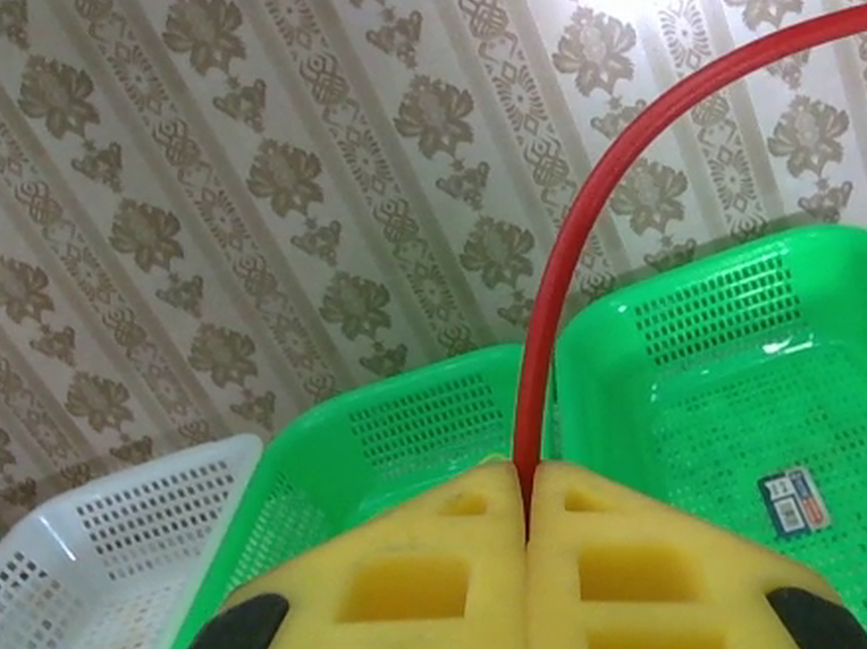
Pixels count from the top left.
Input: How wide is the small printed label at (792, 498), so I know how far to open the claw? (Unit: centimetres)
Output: I'd put it at 3.4 centimeters.
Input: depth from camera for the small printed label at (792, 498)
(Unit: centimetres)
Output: Around 51.4 centimeters.
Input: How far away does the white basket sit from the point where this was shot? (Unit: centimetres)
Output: Estimated at 69.5 centimeters.
